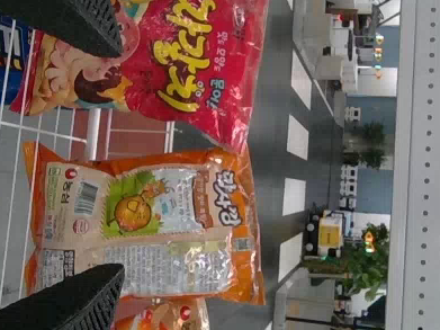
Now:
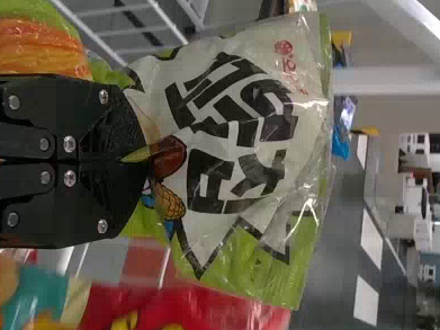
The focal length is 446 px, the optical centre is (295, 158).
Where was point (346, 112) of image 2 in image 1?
out of view
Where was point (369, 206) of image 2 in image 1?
[298, 48]
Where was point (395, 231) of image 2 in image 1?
[323, 73]
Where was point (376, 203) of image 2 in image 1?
[304, 45]
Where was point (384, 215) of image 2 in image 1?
[312, 58]
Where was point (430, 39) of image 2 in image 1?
out of view
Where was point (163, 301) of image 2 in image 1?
out of view
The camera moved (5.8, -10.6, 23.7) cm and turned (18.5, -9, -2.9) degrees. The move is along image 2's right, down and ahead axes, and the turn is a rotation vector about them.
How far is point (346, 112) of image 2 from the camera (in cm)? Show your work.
Same point in image 1: out of view, so can't triangulate
Depth by eye ≈ 172.2 cm
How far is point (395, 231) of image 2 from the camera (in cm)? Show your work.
Same point in image 1: (323, 73)
Lens distortion: small
Without the rotation = (323, 73) rotated by (-18.5, 9, 2.9) degrees = (395, 222)
Shift in y = 222 - 231 = -9 px, too small to triangulate
Depth by eye ≈ 675.9 cm
